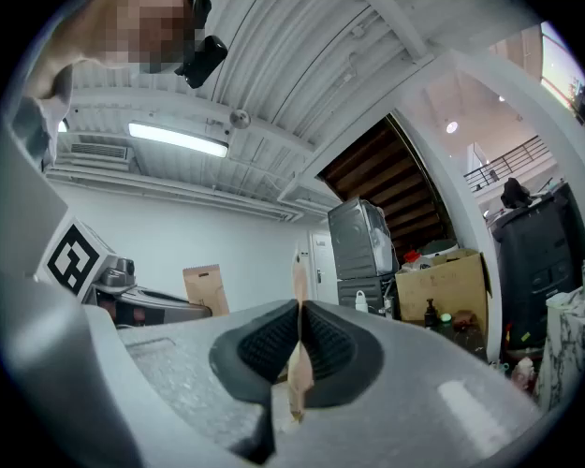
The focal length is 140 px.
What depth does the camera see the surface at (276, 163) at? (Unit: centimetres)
I'd say 206.7 centimetres.
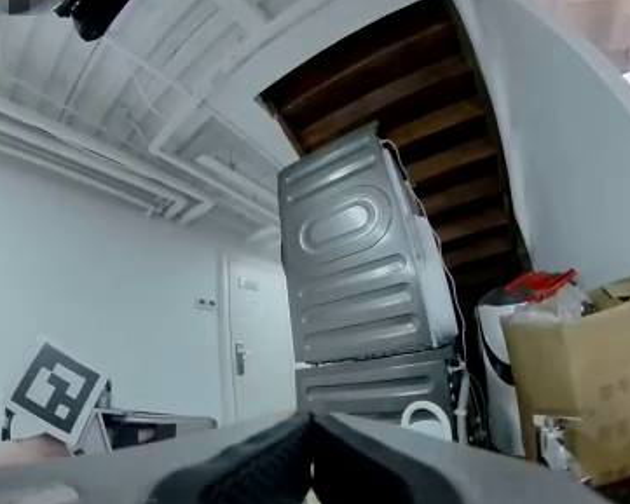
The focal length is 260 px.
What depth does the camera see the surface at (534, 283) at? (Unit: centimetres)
I'd say 60.4 centimetres.
